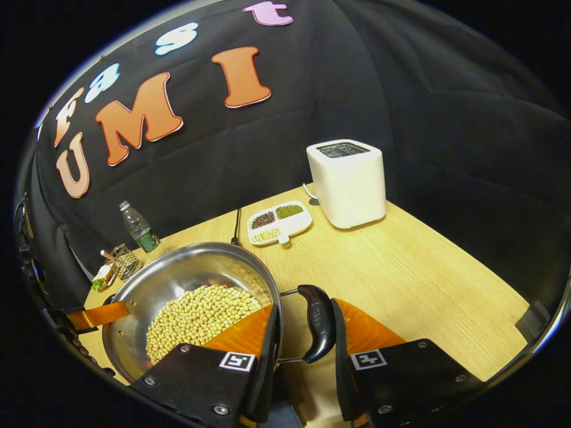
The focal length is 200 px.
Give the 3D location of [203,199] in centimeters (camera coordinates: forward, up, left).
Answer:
(64.7, 5.9, 29.2)

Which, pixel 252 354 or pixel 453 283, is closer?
pixel 252 354

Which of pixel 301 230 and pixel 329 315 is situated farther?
pixel 301 230

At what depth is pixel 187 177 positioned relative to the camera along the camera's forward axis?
1.965 feet

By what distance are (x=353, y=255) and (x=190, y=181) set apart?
0.572 meters

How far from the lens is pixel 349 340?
7.7 centimetres

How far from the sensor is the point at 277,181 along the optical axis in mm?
685

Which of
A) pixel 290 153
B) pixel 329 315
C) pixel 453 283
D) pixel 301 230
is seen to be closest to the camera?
pixel 329 315

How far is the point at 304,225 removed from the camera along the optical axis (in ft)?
1.323

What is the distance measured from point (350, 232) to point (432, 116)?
0.559 m

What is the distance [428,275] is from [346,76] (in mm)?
740

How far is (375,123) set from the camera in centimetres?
63.4

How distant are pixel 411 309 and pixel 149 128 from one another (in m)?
0.829

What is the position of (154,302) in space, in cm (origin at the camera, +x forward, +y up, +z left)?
(21.4, -14.7, 20.0)

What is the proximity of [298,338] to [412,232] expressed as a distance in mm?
272

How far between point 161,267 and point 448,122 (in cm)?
83.4

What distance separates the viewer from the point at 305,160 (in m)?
0.669

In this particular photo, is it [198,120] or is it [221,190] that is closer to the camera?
[198,120]

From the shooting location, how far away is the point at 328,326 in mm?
98

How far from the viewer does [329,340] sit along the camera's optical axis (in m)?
0.089

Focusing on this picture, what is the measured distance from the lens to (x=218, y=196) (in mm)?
658

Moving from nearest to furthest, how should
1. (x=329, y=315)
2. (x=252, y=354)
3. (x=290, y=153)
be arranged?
(x=252, y=354)
(x=329, y=315)
(x=290, y=153)

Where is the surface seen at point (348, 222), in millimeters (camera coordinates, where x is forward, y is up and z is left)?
(345, -18, -116)
